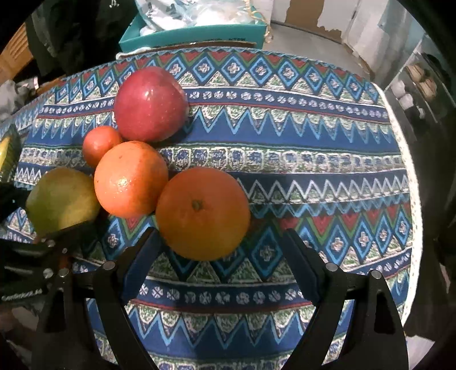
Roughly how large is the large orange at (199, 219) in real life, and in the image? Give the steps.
True size: about 6.2 cm
Opposite edges: (180, 254), (225, 173)
Size in the image = sqrt((225 - 180)^2 + (254 - 173)^2) = 93 px
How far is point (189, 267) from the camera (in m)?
0.13
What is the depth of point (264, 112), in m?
0.18
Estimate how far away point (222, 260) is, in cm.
13.7
